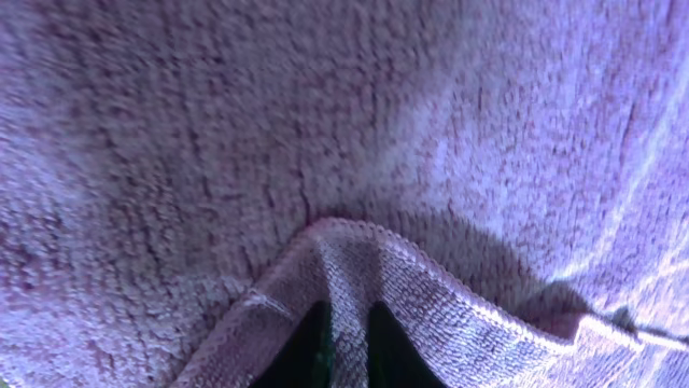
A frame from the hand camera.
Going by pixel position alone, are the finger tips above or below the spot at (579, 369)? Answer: above
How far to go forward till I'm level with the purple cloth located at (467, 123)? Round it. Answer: around 2 centimetres
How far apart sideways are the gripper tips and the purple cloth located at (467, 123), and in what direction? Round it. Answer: right: 3 centimetres
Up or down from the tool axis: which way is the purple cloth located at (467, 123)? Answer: up
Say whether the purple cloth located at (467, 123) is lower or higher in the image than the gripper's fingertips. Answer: higher
